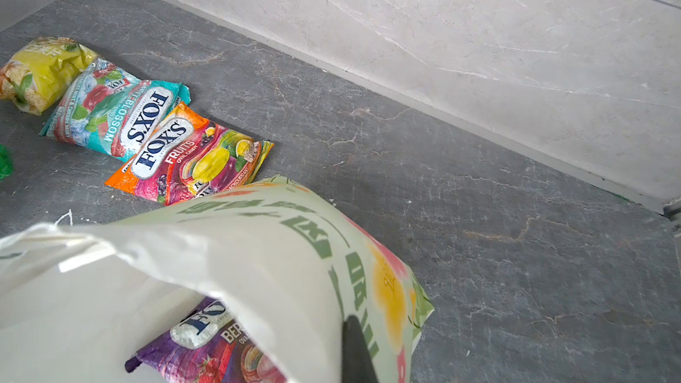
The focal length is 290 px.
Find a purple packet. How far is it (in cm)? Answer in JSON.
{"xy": [205, 357], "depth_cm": 22.3}
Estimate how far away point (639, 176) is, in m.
0.445
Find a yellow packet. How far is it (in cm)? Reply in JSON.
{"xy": [35, 78], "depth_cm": 38.5}
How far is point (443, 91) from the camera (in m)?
0.479
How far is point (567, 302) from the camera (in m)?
0.360
